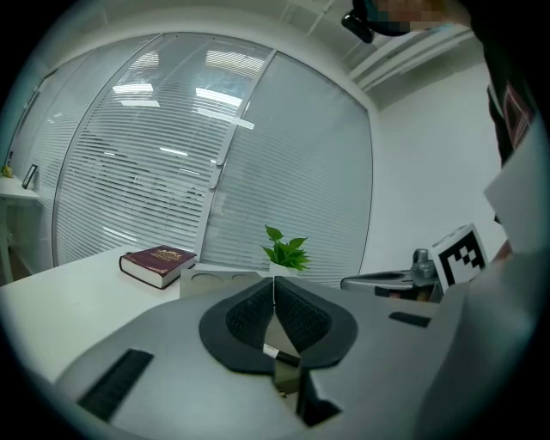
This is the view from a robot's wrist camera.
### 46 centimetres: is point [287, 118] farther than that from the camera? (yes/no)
yes

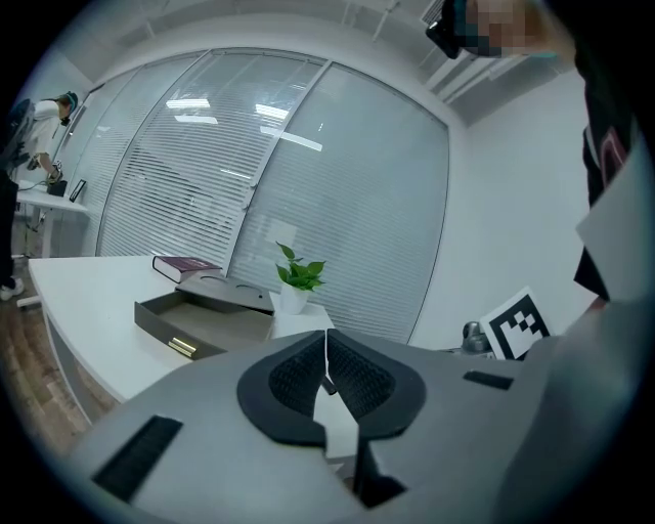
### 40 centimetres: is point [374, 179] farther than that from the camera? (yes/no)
yes

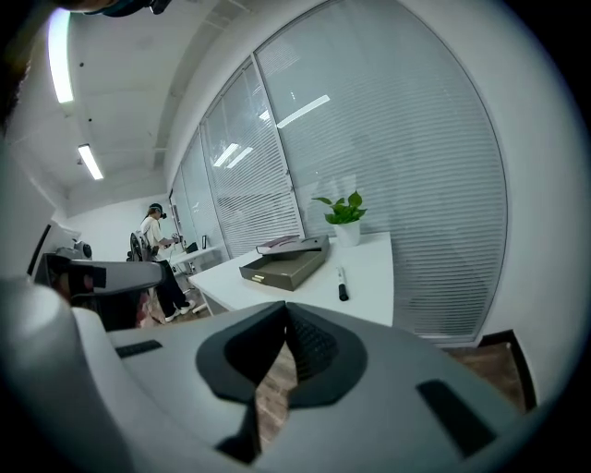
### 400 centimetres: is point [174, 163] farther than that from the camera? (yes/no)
no

